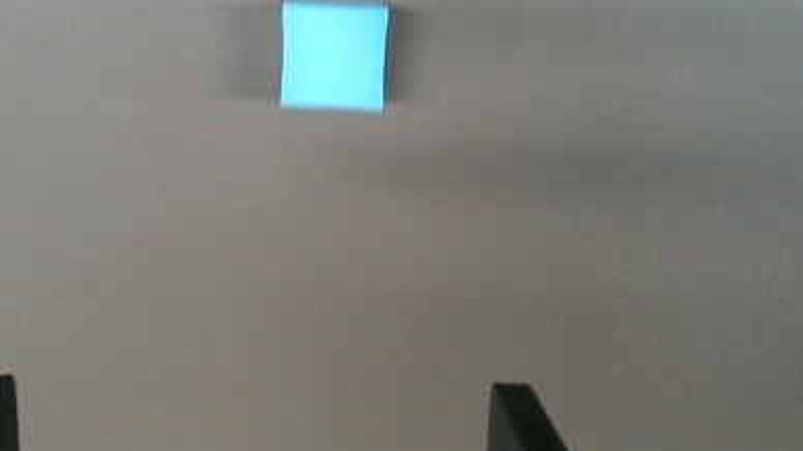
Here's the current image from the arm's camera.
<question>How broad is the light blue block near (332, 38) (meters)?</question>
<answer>0.059 m</answer>
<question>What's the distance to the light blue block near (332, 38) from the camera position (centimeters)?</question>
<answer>46.4 cm</answer>
